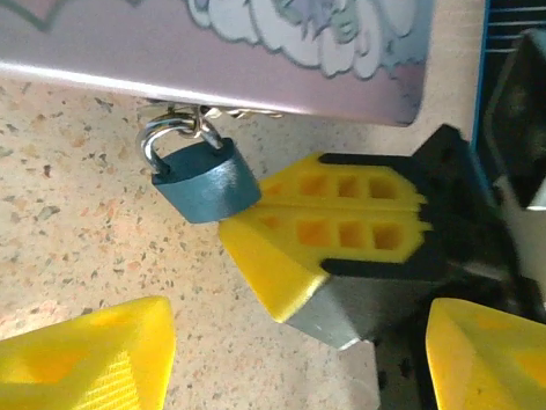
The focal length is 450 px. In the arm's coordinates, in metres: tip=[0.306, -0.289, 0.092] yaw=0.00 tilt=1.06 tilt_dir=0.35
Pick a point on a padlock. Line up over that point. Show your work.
Padlock: pixel (205, 178)
Going straight down, the gripper lands at: (72, 246)
Offset right in the picture ≈ 0.013 m
Offset up in the picture ≈ 0.023 m
Picture right, in the arm's axes = (cos(yaw), sin(yaw)) = (cos(0.00), sin(0.00)) = (1.000, 0.000)
Picture up, in the arm's axes = (-sin(yaw), cos(yaw)) = (0.000, 1.000)
Move = offset right * picture right + offset up * picture up = 0.013 * (1.000, 0.000) + 0.023 * (0.000, 1.000) = (0.013, 0.023) m
New position = tip + move = (0.306, -0.289) + (0.013, 0.023) = (0.319, -0.266) m
Distance to move = sqrt(0.013^2 + 0.023^2) = 0.026 m
Lined up to begin with (within 0.02 m)? 0.026 >= 0.02, so no
